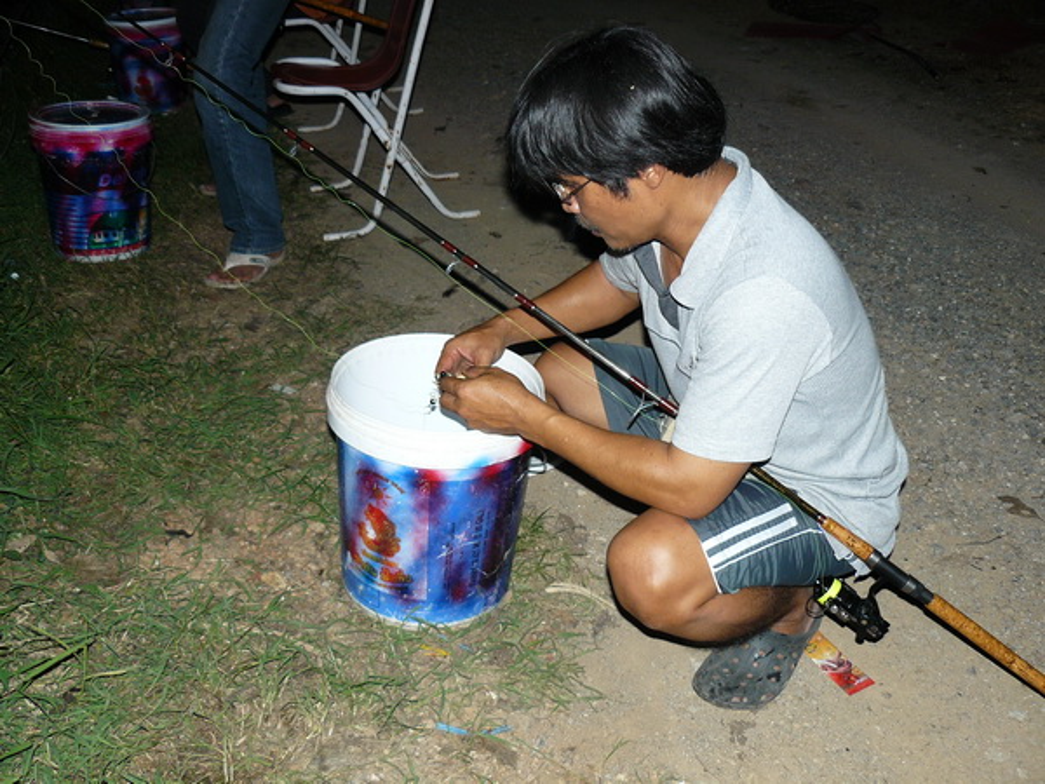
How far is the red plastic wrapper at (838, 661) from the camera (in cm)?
228.3
